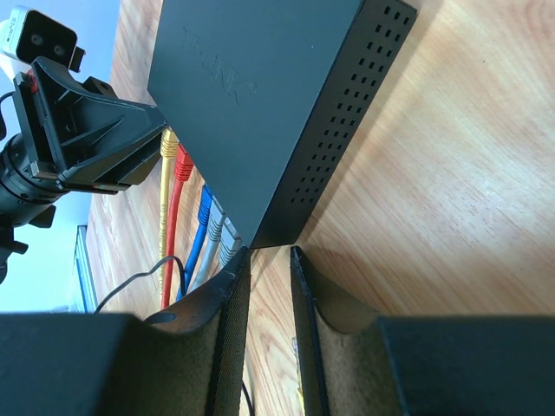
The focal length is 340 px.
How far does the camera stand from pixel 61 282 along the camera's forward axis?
730 millimetres

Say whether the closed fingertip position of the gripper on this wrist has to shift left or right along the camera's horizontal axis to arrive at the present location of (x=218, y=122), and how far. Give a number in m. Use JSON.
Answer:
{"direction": "left", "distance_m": 0.024}

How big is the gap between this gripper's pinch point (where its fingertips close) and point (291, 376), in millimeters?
61

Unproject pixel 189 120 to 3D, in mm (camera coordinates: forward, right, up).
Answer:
(176, -44, 45)

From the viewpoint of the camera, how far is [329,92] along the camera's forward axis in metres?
0.105

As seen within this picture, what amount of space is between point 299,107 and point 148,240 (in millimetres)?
252

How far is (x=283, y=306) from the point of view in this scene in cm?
16.1

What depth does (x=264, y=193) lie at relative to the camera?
0.127 metres

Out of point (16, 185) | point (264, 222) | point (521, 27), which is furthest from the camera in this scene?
point (16, 185)

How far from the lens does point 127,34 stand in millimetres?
354

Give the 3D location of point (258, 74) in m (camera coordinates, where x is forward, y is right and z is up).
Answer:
(0.126, -0.006, 0.050)

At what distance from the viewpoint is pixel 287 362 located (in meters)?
0.160

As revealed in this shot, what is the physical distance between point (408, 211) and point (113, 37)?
1.584ft

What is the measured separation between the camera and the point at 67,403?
1.14 inches

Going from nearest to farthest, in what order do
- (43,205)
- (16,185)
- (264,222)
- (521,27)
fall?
(521,27)
(264,222)
(16,185)
(43,205)

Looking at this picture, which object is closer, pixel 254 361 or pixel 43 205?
pixel 254 361

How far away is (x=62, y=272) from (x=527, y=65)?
2.723 ft

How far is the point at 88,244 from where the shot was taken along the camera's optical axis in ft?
1.911

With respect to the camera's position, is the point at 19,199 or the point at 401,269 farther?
the point at 19,199

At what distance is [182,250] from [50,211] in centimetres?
15.7

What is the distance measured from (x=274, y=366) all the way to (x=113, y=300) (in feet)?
1.150

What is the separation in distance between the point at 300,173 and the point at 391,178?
3.2 cm

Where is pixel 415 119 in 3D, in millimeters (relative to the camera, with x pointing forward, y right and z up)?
(105, 45, 27)

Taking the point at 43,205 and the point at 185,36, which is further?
the point at 43,205

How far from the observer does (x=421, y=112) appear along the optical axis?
0.339 feet

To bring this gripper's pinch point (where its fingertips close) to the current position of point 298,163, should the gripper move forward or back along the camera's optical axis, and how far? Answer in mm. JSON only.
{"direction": "back", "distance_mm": 30}

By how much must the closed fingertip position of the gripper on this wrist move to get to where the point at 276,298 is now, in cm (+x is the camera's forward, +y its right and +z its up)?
(1.6, 0.2, -2.5)
